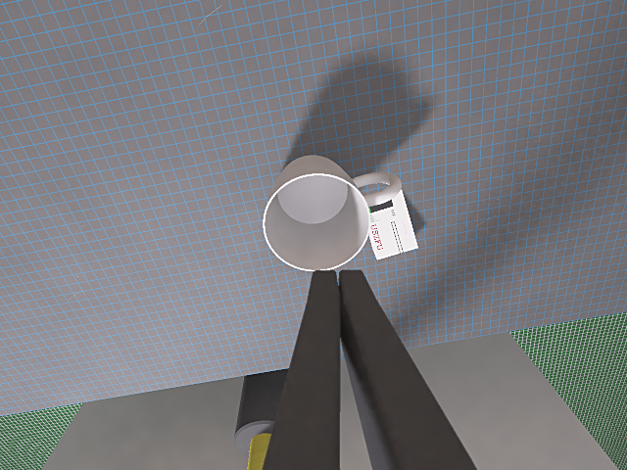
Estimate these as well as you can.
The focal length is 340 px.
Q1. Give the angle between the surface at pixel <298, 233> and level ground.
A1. 84°

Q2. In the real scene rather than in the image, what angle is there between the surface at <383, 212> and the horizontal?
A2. 20°

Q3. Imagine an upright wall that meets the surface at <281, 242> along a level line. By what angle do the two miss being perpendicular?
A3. 87°

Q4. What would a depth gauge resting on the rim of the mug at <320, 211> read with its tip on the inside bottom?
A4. 3 inches

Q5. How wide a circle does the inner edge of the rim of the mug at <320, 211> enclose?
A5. 3 inches

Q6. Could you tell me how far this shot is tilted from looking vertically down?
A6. 27°

